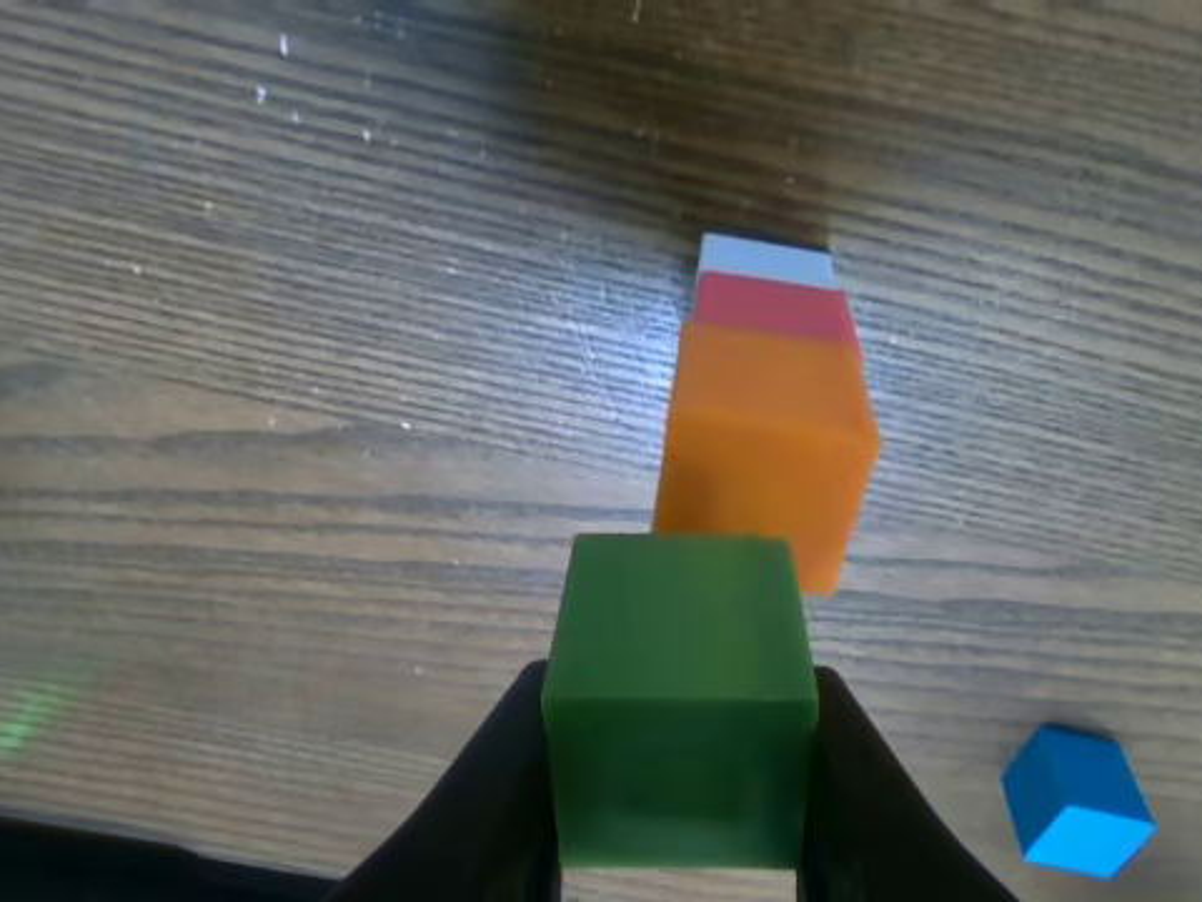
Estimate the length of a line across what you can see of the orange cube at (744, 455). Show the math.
Real size: about 2.6 cm
Edge pixels: (666, 445), (870, 472)
Size in pixels = sqrt((870 - 666)^2 + (472 - 445)^2) = 206 px
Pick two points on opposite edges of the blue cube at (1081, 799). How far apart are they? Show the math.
Real size: about 3.4 cm
Edge pixels: (1015, 829), (1132, 777)
Size in pixels = sqrt((1132 - 1015)^2 + (829 - 777)^2) = 128 px
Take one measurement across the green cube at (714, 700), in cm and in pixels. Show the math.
Real size: about 2.5 cm
Edge pixels: (542, 700), (815, 700)
Size in pixels = 815 - 542 = 273 px
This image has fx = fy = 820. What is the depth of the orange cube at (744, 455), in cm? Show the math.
Distance = focal length * real size / size in pixels = 820 * 2.6 / 206 = 10.3 cm
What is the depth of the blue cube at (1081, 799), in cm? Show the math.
Distance = focal length * real size / size in pixels = 820 * 3.4 / 128 = 21.8 cm
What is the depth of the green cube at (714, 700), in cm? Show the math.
Distance = focal length * real size / size in pixels = 820 * 2.5 / 273 = 7.5 cm
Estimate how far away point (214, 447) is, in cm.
19.9
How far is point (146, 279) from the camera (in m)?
0.177
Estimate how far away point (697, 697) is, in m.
0.076
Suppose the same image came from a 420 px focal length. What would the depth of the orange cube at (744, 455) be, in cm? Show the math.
Distance = focal length * real size / size in pixels = 420 * 2.6 / 206 = 5.3 cm
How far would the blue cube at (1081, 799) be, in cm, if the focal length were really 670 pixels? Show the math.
Distance = focal length * real size / size in pixels = 670 * 3.4 / 128 = 17.8 cm
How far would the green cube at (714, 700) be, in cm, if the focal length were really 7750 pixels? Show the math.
Distance = focal length * real size / size in pixels = 7750 * 2.5 / 273 = 71.0 cm
